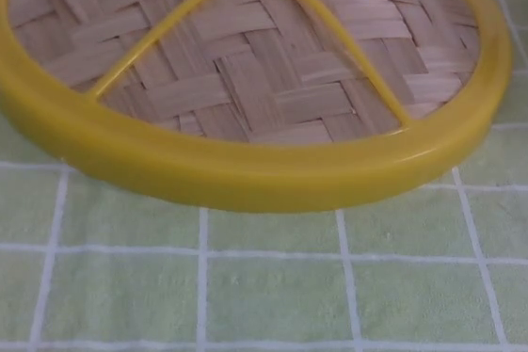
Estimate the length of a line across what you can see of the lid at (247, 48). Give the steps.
Physical size: about 17.6 cm
Opposite edges: (25, 48), (478, 48)
Size in pixels = 478 - 25 = 453 px
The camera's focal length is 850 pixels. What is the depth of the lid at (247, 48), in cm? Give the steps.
Distance = focal length * physical size / size in pixels = 850 * 17.6 / 453 = 33.0 cm
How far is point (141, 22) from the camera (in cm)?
30.8
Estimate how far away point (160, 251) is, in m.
0.276
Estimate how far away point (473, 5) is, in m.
0.374
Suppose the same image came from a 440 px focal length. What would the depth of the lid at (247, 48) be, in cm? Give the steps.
Distance = focal length * physical size / size in pixels = 440 * 17.6 / 453 = 17.1 cm
